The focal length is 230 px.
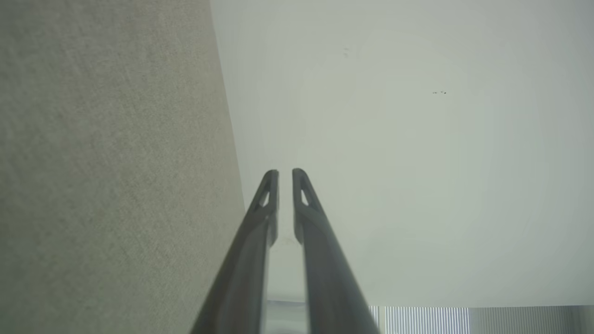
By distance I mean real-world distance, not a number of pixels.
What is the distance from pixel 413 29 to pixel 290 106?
34.1 centimetres

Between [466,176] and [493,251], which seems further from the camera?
[493,251]

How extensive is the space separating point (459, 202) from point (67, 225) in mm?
832

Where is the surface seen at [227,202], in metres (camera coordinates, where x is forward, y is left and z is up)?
(0.400, 0.121, -0.076)

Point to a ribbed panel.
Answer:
(427, 319)

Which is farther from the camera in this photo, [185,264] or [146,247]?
[185,264]

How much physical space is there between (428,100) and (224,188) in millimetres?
516

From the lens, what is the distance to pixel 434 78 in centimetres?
53.3

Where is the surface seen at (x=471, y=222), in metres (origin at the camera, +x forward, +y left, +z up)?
(0.693, -0.553, -0.197)

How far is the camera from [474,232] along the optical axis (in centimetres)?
70.7

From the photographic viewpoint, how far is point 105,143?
5.93 inches

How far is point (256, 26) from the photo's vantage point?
51.5 cm

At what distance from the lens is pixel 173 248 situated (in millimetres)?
230

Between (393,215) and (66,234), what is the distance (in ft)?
2.40

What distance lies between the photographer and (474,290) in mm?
811

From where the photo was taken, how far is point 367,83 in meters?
0.56

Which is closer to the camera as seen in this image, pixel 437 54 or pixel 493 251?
pixel 437 54

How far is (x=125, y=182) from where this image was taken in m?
0.17
